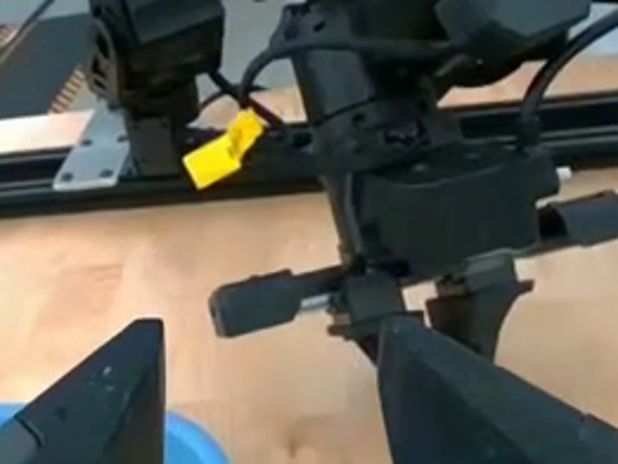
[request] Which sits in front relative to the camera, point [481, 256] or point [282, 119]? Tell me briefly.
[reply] Of point [481, 256] and point [282, 119], the lower depth value goes to point [481, 256].
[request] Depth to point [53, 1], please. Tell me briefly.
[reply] In camera coordinates, point [53, 1] has a depth of 386.2 cm.
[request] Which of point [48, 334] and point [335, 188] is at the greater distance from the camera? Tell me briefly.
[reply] Looking at point [48, 334] and point [335, 188], the one further back is point [48, 334].
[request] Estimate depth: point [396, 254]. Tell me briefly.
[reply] The distance between the lens and point [396, 254] is 29.2 cm.
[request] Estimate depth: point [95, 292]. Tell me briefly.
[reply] Relative to the camera, point [95, 292] sits at a depth of 47.5 cm.
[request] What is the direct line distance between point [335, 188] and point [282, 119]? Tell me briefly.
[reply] Measured point to point, point [335, 188] and point [282, 119] are 31.3 cm apart.
